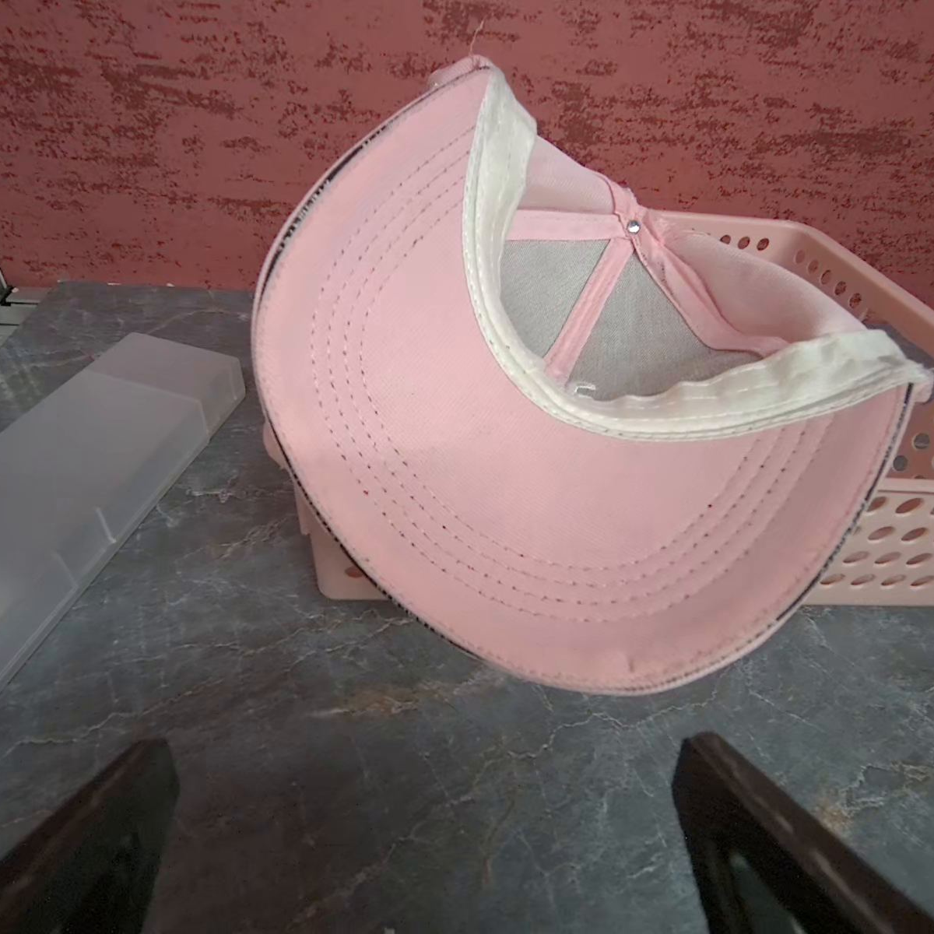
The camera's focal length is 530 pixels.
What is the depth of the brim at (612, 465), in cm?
12.8
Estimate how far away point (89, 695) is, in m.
0.189
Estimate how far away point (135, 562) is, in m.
0.229
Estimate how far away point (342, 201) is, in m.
0.148
